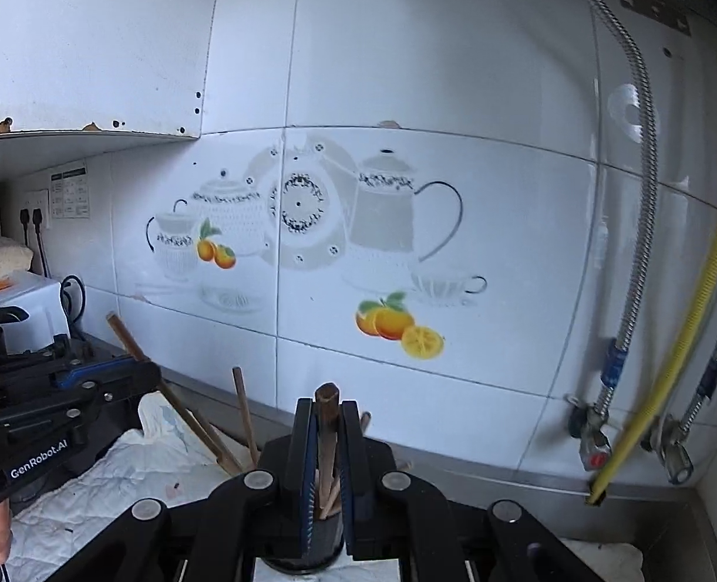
> So how far away from us is the holder at 324,544 in this picture?
Options: 12.6 in | 24.6 in
12.6 in
> Given point 391,512 and point 482,422, return the one farther from the camera.
Options: point 391,512 | point 482,422
point 482,422
> Which lies at a shorter distance from the camera: point 37,321 or point 209,13?
Options: point 209,13 | point 37,321
point 209,13
> please estimate depth for point 221,205
Options: 34.0 in | 147.6 in | 70.9 in | 16.3 in
16.3 in
> Check whether the distance from the camera to point 606,203 is below 7 in.
Options: Yes | No
No
